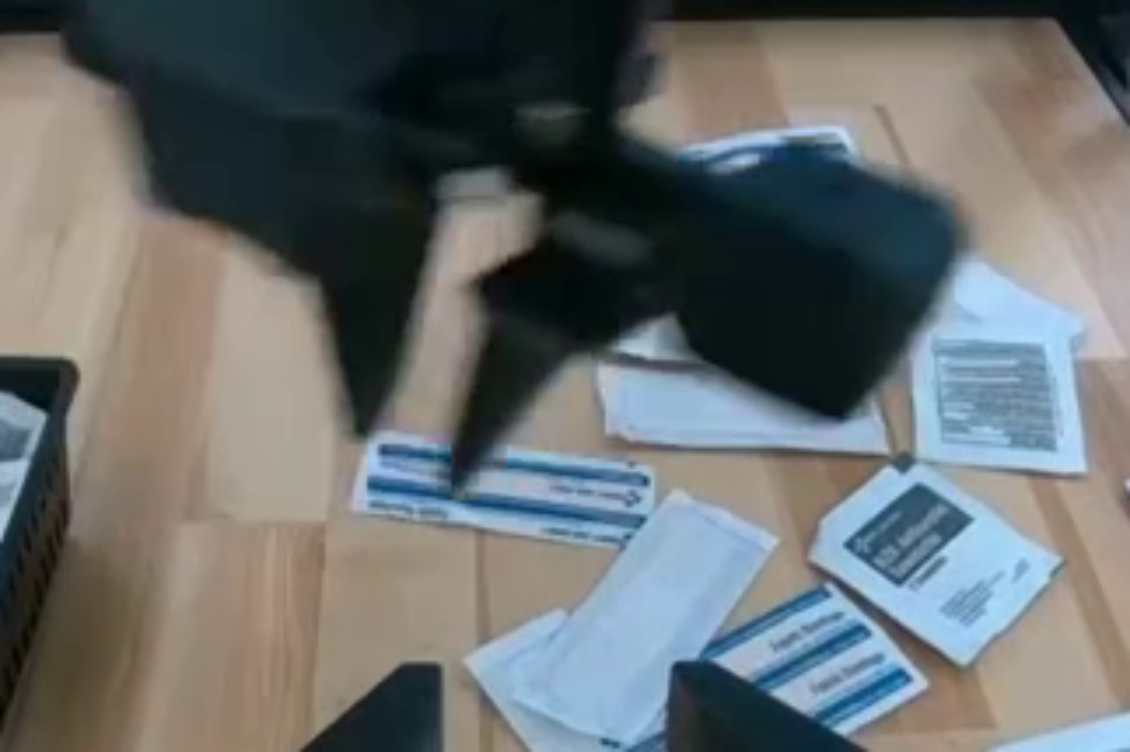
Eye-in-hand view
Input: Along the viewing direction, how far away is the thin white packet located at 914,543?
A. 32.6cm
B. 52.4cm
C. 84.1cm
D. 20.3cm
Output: A
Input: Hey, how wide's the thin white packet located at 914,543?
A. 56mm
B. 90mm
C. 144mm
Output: A
